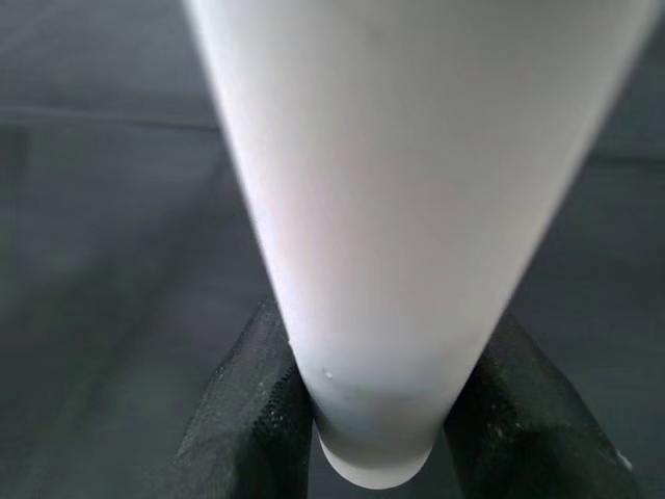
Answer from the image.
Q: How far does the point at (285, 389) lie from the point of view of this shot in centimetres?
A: 6.2
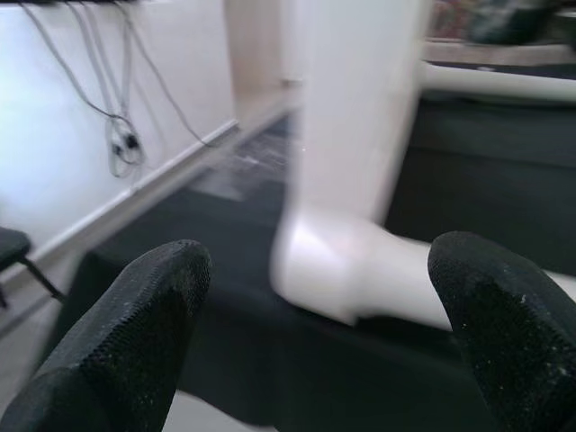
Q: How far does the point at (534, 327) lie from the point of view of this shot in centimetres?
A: 6.3
